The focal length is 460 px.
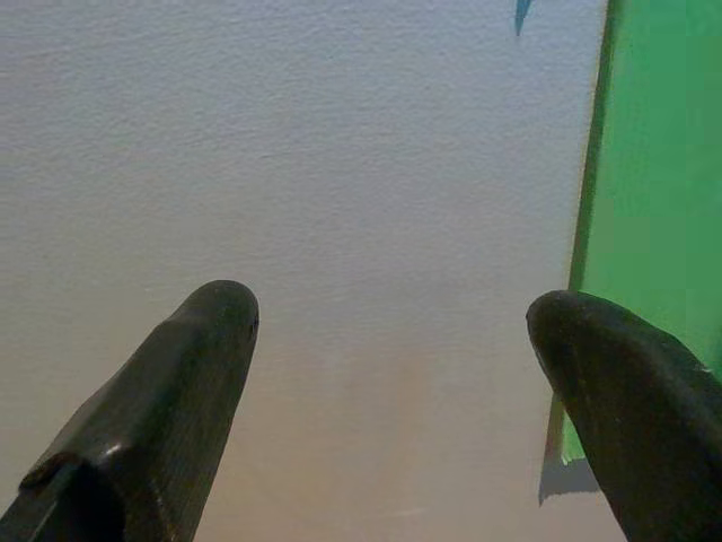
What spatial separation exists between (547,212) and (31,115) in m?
0.213

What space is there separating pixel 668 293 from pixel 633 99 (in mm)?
103

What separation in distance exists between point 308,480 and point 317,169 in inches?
8.06

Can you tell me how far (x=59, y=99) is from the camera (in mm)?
171

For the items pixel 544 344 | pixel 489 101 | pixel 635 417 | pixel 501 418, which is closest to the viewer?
pixel 635 417

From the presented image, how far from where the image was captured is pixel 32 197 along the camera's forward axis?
0.188 m

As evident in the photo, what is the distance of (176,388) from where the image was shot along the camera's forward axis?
0.064m

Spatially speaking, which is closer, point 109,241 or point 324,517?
point 109,241

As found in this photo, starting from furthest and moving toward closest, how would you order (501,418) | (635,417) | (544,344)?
(501,418) > (544,344) > (635,417)

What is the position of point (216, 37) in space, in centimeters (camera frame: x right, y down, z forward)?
(-5.5, -8.5, 16.7)

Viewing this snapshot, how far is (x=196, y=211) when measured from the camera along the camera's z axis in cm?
19.5

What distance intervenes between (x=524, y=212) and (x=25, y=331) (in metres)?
0.243

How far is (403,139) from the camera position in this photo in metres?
0.187

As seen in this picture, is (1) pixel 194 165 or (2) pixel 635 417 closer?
(2) pixel 635 417

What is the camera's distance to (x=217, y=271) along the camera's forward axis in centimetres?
21.0

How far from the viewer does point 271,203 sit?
0.195 m

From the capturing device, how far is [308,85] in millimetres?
176

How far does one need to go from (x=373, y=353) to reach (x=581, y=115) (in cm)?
14.6

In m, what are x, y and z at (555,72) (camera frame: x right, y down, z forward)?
(0.076, -0.079, 0.182)

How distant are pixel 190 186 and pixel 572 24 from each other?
0.164m

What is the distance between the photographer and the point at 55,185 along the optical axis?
186 mm

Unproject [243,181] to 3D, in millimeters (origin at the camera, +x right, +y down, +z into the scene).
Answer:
(-50, -37, 189)

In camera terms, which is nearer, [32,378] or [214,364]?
[214,364]
